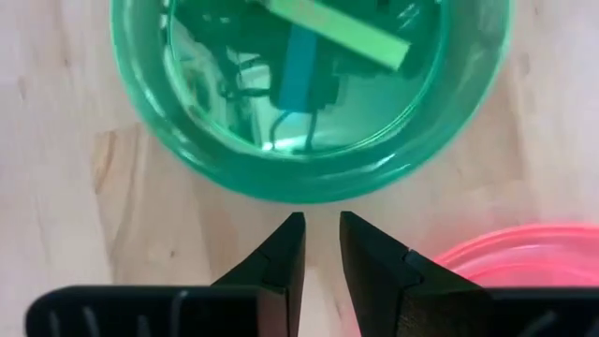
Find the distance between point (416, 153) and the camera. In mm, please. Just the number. 125
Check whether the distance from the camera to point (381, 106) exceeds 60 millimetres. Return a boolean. True
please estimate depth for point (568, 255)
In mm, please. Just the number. 121
